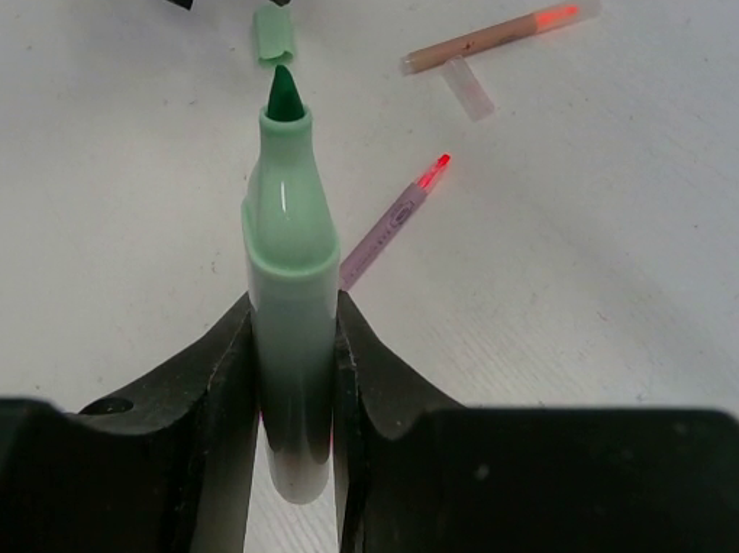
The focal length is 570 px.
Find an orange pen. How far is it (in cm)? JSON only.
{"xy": [580, 7], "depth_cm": 33.5}
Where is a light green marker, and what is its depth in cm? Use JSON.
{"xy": [290, 239], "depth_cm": 8.4}
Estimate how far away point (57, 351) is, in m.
0.323
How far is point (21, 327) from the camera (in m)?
0.332
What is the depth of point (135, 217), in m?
0.343
